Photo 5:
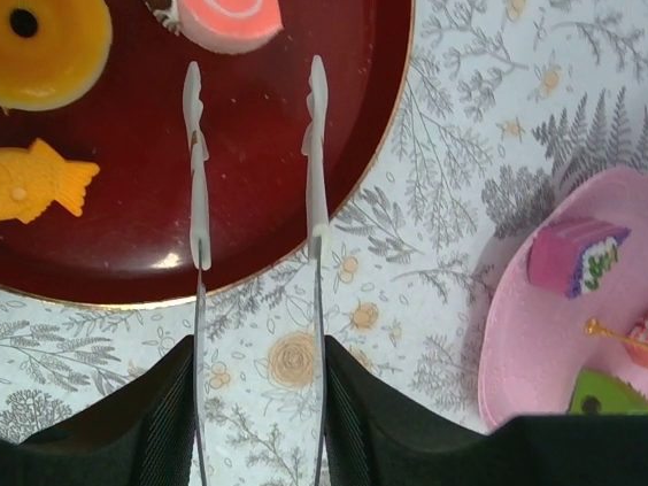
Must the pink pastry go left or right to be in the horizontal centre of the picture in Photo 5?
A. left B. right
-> A.
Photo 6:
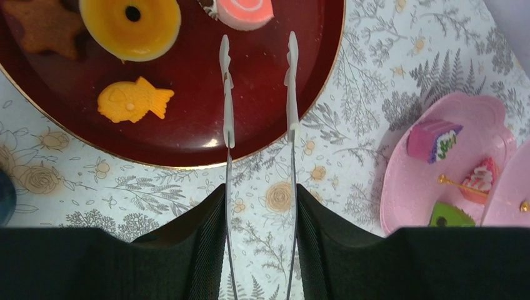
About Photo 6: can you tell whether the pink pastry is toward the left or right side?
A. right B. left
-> A.
